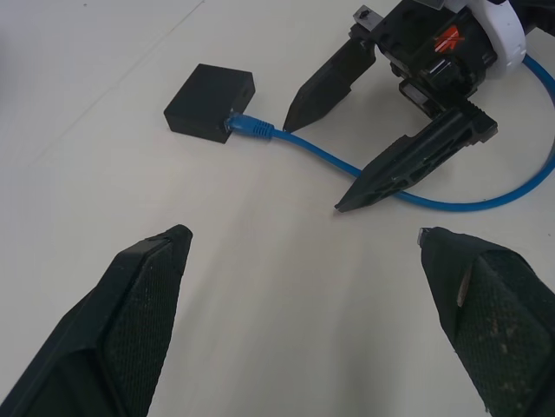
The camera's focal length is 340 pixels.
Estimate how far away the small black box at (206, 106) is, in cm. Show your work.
Real size ≈ 5.7 cm
Edges: (190, 135), (229, 68)
Size in pixels = √((229 - 190)² + (135 - 68)²) = 78 px
Distance from the camera = focal length × real size / size in pixels = 340 × 5.7 / 78 = 24.8 cm
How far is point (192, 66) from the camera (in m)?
0.28
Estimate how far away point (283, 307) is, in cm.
17.0
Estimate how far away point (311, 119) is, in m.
0.23
